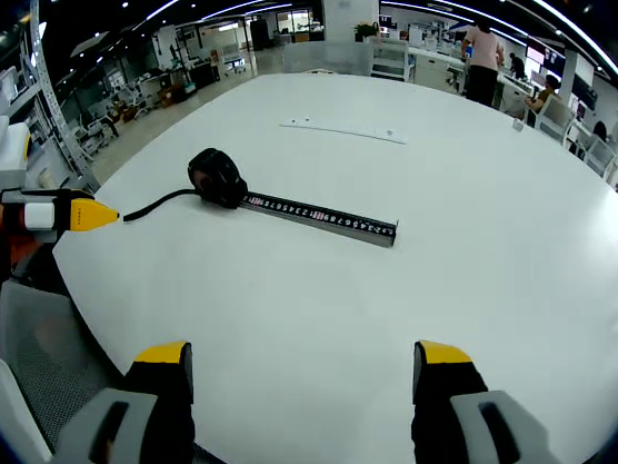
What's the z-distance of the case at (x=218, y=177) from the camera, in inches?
12.0 inches
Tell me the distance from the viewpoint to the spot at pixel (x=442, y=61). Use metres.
2.107 metres
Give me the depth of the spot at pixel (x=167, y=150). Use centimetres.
52.3 centimetres
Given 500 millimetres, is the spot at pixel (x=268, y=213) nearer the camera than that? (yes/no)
Yes
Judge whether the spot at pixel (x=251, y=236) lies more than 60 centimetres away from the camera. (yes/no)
No
